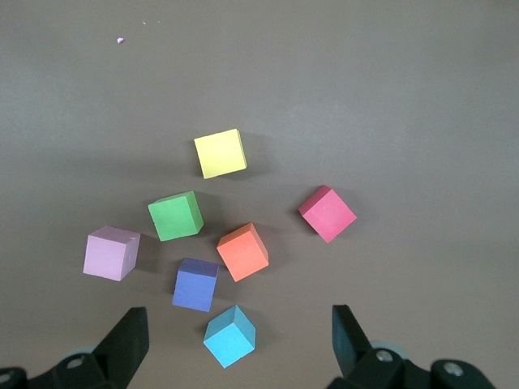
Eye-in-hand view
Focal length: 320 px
Ranked by vertical place in the image, with rank 1 nearest the top edge, which of the yellow block seen at (220, 150) or the red block seen at (242, 250) has the lower-numbered rank?

the yellow block

From the camera's view, the pink block seen at (325, 211) is not on which side of the green block seen at (175, 214): right or left?

left

Which way would a fan aimed from the pink block seen at (325, 211) at the red block seen at (242, 250) push the air, left or right as seen by the camera?

left

Would a gripper starting at the left edge of the image have more or less risk of hitting the green block seen at (175, 214) than one at the right edge?

more

